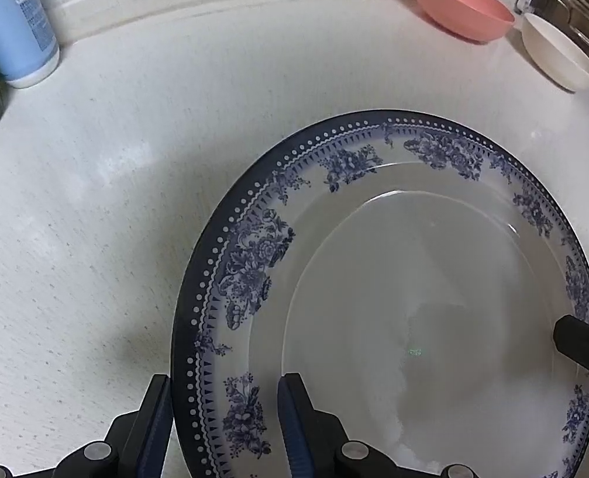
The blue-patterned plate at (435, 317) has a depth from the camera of 5.3 inches.
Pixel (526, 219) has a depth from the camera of 6.0 inches.
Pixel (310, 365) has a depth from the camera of 4.6 inches.
